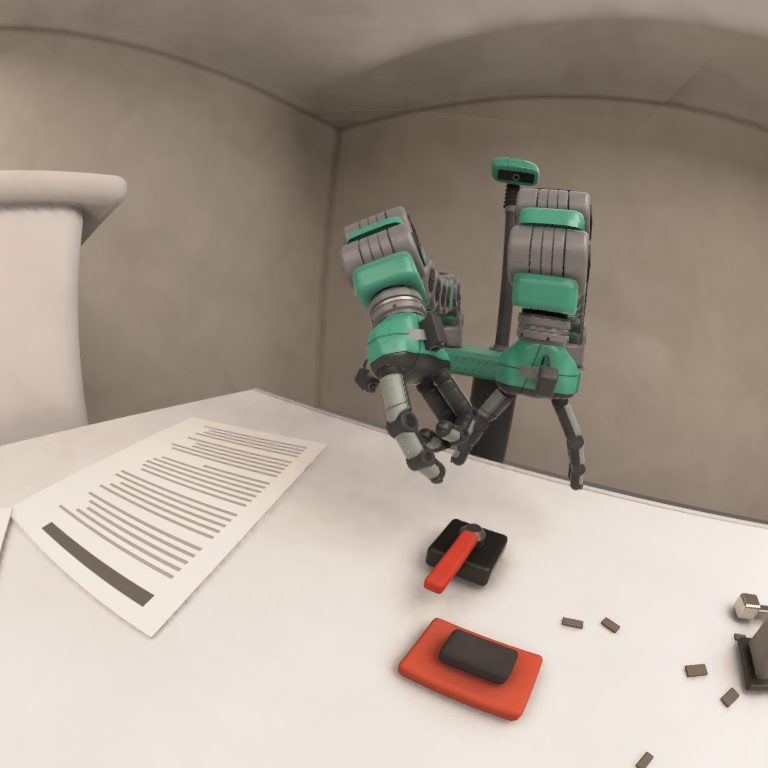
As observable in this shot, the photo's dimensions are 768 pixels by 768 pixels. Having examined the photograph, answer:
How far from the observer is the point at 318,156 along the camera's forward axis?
251.6 cm

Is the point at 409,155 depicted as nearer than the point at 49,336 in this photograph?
No

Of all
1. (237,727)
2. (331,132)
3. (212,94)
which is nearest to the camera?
(237,727)

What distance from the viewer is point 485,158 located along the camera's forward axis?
6.567 ft

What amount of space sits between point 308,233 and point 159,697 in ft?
9.729

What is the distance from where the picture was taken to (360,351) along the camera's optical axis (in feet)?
9.332

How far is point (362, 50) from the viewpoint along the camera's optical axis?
1436mm

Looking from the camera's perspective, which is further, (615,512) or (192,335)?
(192,335)

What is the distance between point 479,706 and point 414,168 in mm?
2848

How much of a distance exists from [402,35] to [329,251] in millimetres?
1890

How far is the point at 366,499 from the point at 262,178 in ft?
8.307

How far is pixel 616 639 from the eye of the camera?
0.205 metres

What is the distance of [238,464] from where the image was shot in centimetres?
49.9

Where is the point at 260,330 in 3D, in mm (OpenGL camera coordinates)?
(-930, 403, -2490)

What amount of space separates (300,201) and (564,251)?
107.27 inches

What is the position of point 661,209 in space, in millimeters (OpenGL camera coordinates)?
(1683, 1058, -1447)

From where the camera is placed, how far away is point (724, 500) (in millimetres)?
1413

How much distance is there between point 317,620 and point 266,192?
2.678 metres

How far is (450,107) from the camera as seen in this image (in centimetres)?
203.4

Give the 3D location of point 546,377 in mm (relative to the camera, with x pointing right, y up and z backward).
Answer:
(143, 6, -284)

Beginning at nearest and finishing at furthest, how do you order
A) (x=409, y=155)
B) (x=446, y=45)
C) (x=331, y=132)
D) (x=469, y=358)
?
1. (x=469, y=358)
2. (x=446, y=45)
3. (x=409, y=155)
4. (x=331, y=132)

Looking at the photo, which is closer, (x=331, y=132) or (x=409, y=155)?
(x=409, y=155)

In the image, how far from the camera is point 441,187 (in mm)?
2223
